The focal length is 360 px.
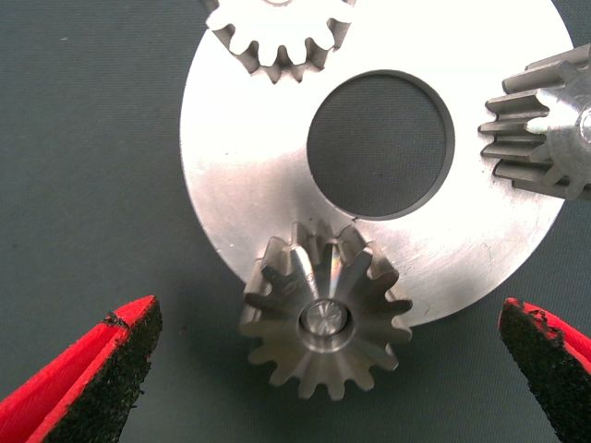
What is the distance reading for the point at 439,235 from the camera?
5.17 inches

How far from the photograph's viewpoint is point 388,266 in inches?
4.00

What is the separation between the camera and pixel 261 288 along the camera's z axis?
0.103m

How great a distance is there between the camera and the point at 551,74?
98mm

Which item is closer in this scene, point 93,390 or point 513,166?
point 93,390

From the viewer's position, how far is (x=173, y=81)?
12.5 centimetres

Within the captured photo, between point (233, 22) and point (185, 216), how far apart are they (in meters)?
0.072

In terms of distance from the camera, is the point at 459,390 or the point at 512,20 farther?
the point at 459,390

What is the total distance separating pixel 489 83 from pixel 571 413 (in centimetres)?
9.8

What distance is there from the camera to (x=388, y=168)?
132 millimetres

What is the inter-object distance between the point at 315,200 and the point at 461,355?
9.4 centimetres

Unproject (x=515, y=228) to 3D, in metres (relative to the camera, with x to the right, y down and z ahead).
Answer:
(0.080, 0.005, 0.131)

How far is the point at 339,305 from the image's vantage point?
0.346 ft

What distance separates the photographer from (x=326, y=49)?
0.097m

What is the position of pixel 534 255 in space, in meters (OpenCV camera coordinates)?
(0.095, 0.016, 0.142)

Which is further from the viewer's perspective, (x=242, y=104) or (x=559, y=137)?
(x=242, y=104)

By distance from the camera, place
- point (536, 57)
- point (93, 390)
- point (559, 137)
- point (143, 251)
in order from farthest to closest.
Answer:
point (143, 251), point (536, 57), point (559, 137), point (93, 390)

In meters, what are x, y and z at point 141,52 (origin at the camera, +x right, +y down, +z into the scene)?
(-0.056, -0.057, 0.123)

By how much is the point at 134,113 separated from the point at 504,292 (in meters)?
0.161

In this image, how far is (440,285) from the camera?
13.6cm

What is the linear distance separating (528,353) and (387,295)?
0.120 ft

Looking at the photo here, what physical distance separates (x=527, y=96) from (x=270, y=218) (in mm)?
88

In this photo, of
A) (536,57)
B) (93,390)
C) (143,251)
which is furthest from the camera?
(143,251)
